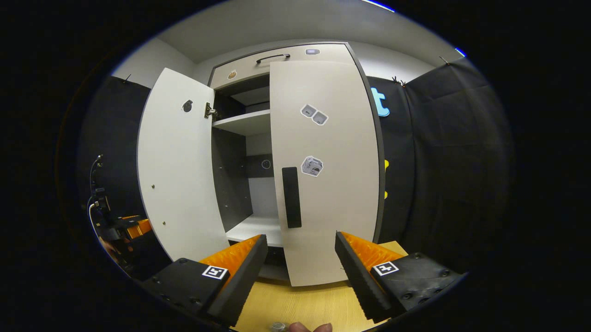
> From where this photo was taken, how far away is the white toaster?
White toaster not found.
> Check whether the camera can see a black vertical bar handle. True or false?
True.
